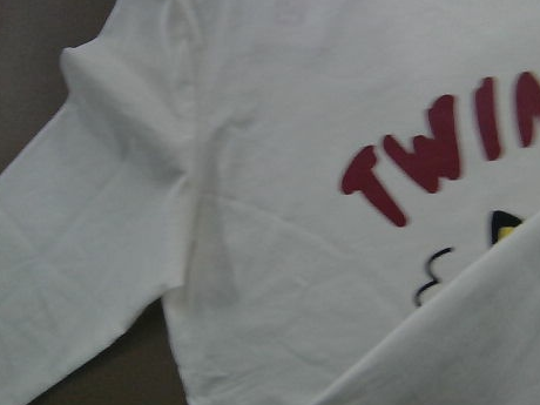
### Which is further into the scene, the point at 451,342 or the point at 383,167?
The point at 383,167

### Is it the point at 130,352 or the point at 444,326 that's closer to the camera?
The point at 444,326

### For this photo, is the point at 431,106 or the point at 164,321 closer to the camera?
The point at 431,106

### please estimate depth for the point at 0,302
Round it. Write numbers in words.
Thirty-nine centimetres

### Measure the point at 130,352 to the point at 383,167, straight line. Round it. Write numbers in words.
Twenty centimetres

### Based on this photo, what's the distance between the point at 431,106 and the point at 451,342? Round it. Write numbers in words.
Fifteen centimetres

